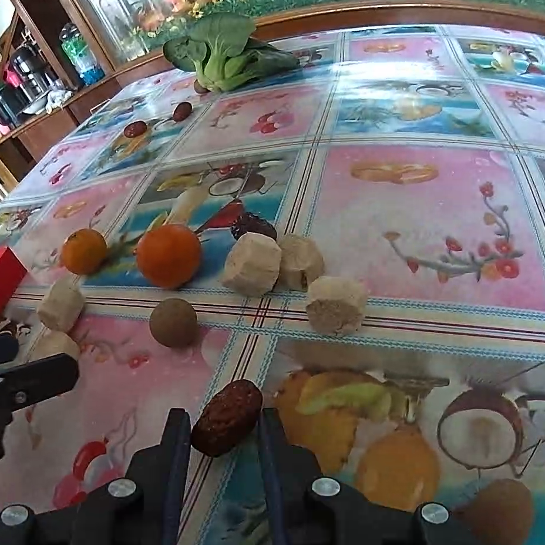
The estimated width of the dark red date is 18 mm.
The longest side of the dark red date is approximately 29 mm.
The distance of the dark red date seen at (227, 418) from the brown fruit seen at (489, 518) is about 94 mm.
